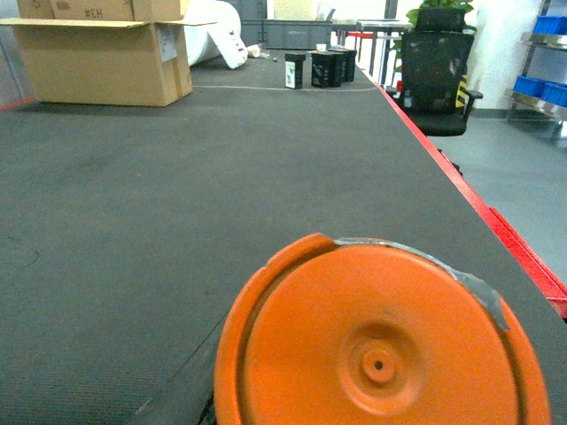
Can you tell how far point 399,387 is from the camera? It's roughly 65 mm from the lens.
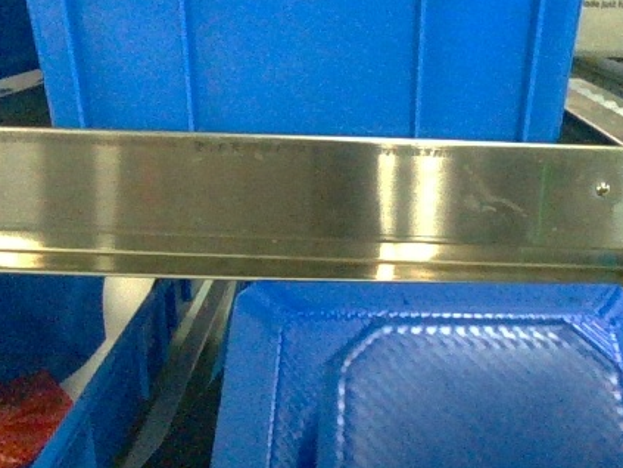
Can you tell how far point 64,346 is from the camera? It's roughly 1069 mm from the lens.
